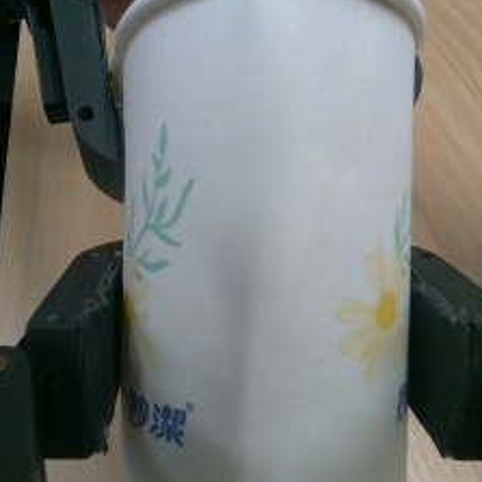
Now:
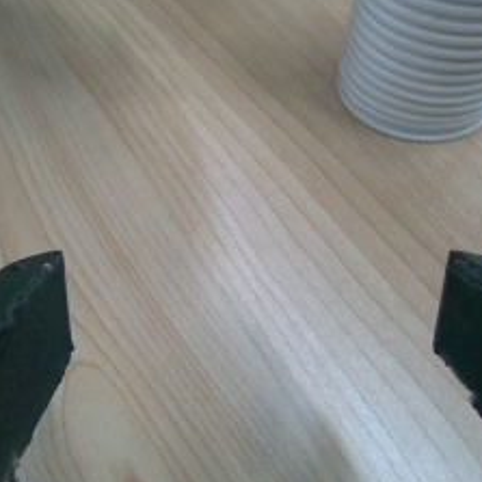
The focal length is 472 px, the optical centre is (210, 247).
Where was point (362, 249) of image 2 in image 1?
out of view
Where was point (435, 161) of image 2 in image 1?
out of view
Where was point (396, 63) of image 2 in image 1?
out of view
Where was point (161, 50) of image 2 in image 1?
hidden
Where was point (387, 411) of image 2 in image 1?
out of view
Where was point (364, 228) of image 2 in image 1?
out of view
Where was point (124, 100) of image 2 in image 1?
hidden
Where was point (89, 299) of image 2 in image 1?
hidden
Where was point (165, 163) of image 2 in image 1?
hidden
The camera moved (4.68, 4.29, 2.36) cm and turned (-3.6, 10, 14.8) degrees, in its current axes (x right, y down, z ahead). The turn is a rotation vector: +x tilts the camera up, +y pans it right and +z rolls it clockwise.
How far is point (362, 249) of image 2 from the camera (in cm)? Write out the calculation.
Match in image 1: out of view, so can't triangulate
Depth by eye ≈ 18.0 cm
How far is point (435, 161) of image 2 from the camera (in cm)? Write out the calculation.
Match in image 1: out of view, so can't triangulate
Depth by eye ≈ 20.2 cm
